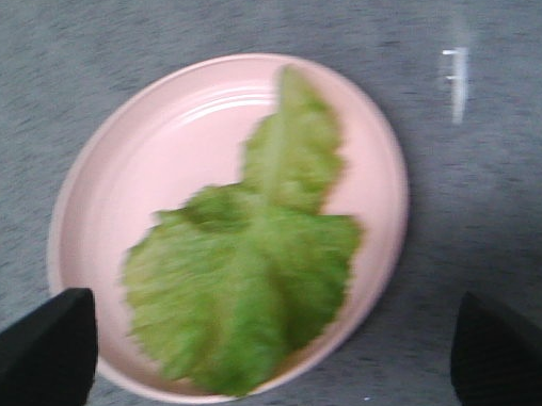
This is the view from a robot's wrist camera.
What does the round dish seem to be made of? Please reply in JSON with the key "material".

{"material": "probably plastic or glazed ceramic"}

Let me know whether the point at x=299, y=223 is farther from the camera than 50 cm. Answer in JSON.

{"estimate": false}

Using depth, how far is the point at x=493, y=364 from the point at x=286, y=130 in centimeters? Answer in JSON.

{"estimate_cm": 20.8}

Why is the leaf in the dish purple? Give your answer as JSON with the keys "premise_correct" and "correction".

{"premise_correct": false, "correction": "The leaf is green, not purple."}

Find the real distance, not the image one, between the point at x=299, y=223 and the round pink plate at x=152, y=160. Answer in centimeters. Answer in JSON.

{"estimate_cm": 11.6}

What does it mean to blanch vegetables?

Boil them briefly, then cool them quickly.

Please report the distance between the lens and the round pink plate at x=152, y=160. Answer in centimeters. Answer in JSON.

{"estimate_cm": 33.9}

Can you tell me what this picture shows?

A pink plate holding a leafy green piece that looks like lettuce sits on a dark grey surface, with two dark gripper tips at the lower corners.

